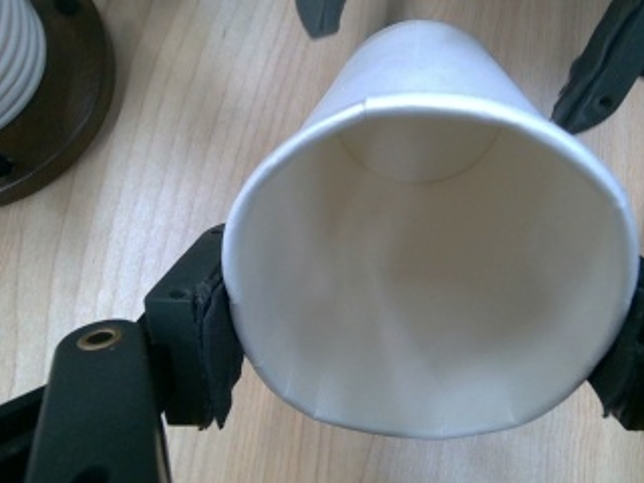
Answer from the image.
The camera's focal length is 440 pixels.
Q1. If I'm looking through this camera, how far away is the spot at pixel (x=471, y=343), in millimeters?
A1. around 92 mm

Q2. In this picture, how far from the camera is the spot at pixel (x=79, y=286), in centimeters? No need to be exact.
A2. around 16 cm

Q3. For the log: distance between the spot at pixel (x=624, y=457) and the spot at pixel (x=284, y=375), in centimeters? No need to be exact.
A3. around 16 cm

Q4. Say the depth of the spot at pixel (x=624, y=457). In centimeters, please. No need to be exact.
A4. around 17 cm

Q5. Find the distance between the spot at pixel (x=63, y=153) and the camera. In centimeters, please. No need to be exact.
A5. around 16 cm

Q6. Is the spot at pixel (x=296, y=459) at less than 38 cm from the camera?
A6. yes

